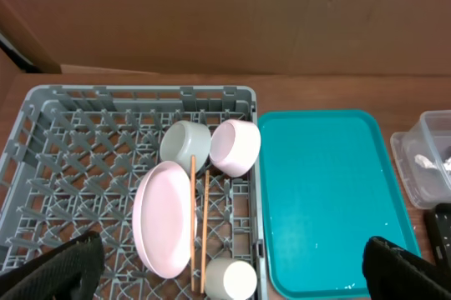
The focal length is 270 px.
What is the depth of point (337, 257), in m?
0.53
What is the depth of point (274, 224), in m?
0.56
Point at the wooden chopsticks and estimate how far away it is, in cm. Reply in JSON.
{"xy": [205, 221], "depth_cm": 52.1}
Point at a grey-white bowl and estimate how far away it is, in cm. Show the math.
Location: (186, 142)
Edge pixels: (178, 163), (197, 122)
Size in pixels = √((197 − 178)² + (163 − 122)²) = 45 px
Real size ≈ 8.8 cm
Distance = focal length × real size / size in pixels = 270 × 8.8 / 45 = 52.8 cm
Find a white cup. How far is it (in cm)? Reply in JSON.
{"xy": [231, 280], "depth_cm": 40.9}
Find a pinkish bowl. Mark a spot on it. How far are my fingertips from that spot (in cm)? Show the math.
Where the fingertips would meet: pixel (231, 246), depth ≈ 9.5 cm
Pinkish bowl: pixel (235, 147), depth ≈ 49.7 cm
Forward = object depth − fingertip depth = 49.7 − 9.5 = 40.2 cm
Right of the fingertips ≈ 0.3 cm
Down from the fingertips ≈ -4.1 cm
Distance = √(forward² + right² + down²) = √(40.2² + 0.3² + (-4.1)²) = 40.4 cm
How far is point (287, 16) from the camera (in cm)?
58.3
